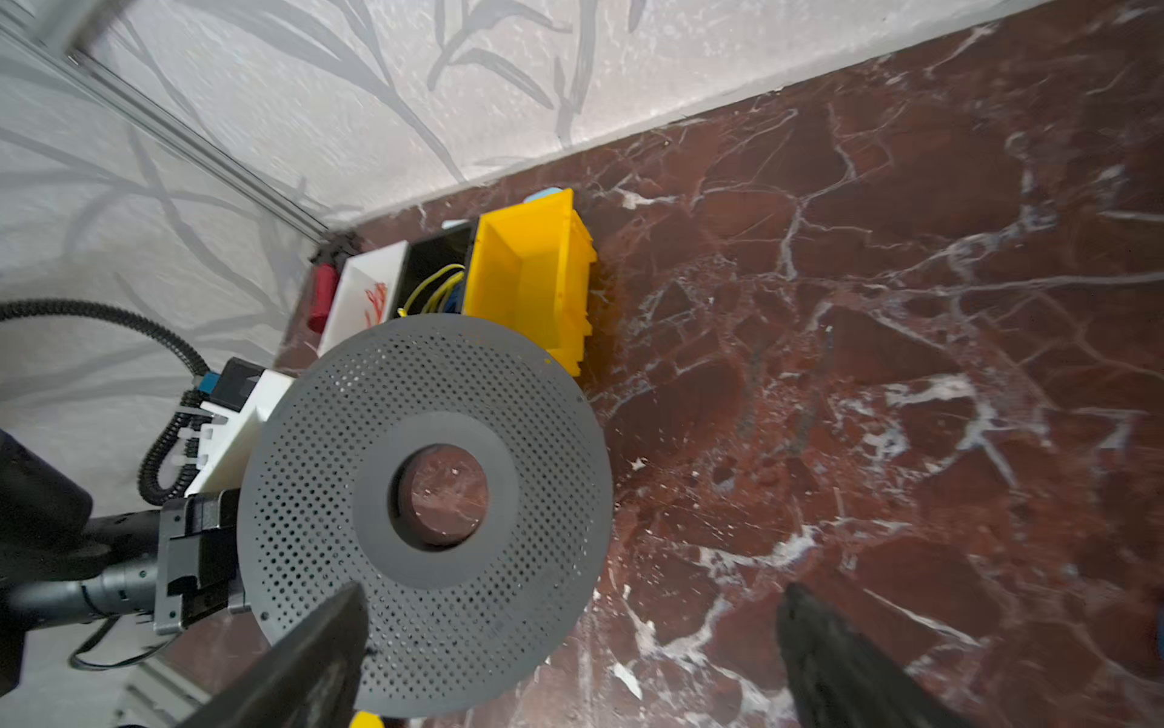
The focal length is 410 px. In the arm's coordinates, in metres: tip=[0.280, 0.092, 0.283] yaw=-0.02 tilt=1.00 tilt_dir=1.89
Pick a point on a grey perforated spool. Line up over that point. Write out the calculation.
Grey perforated spool: pixel (474, 608)
Where the gripper would land: (726, 582)
Gap right in the image ≈ -0.108 m
Gap up in the image ≈ -0.009 m
Image right, in the arm's axes = (cos(yaw), sin(yaw)) = (cos(-0.02), sin(-0.02)) = (1.000, -0.020)
Image up, in the arm's axes = (-sin(yaw), cos(yaw)) = (0.020, 1.000)
Move = gap right · image right + gap up · image up = -0.108 · (1.000, -0.020) + (-0.009) · (0.020, 1.000) = (-0.108, -0.007) m
New position = tip + move = (0.280, 0.092) + (-0.108, -0.007) = (0.172, 0.085) m
Length of the move = √((-0.108)² + (-0.007)²) = 0.108 m
Already lined up (within 0.02 m)? 0.108 ≥ 0.02, so no
